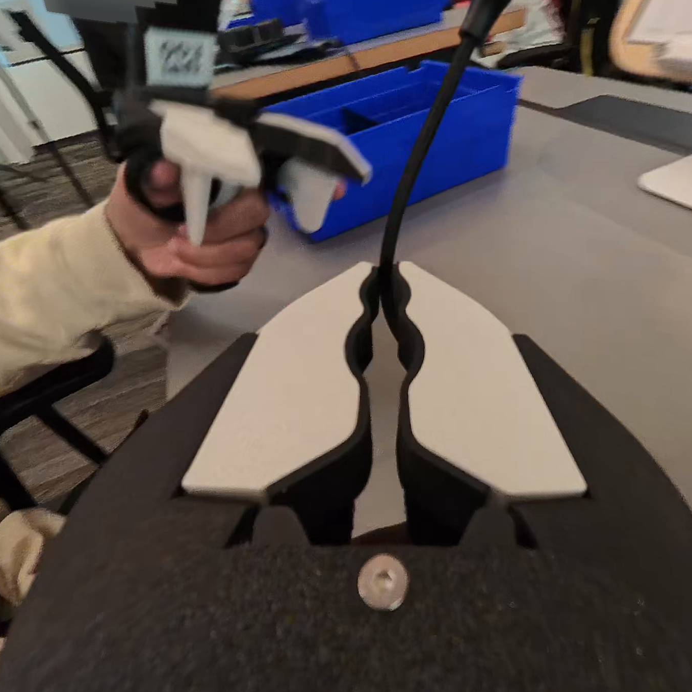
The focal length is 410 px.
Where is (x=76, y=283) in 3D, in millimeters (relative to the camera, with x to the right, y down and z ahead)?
(-200, -52, 333)

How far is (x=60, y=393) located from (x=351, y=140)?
14.51 inches

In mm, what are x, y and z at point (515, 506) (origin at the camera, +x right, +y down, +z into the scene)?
(26, 23, 63)

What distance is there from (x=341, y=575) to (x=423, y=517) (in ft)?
0.611

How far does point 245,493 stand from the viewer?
0.068 m

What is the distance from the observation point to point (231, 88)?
697 mm

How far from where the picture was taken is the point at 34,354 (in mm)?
374

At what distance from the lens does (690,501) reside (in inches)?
7.68

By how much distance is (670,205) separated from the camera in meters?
0.350

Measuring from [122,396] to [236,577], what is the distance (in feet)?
5.176

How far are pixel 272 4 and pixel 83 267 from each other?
150.4 cm

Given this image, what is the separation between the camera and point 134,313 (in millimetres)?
360

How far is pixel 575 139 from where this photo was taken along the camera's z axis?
0.489 metres

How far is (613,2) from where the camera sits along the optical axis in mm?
1069

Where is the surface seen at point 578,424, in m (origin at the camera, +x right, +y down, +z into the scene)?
(0.042, 0.013, 0.072)

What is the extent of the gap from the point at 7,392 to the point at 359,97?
1.720 ft

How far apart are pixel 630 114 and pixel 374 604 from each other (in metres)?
0.706

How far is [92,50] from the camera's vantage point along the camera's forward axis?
1643 millimetres
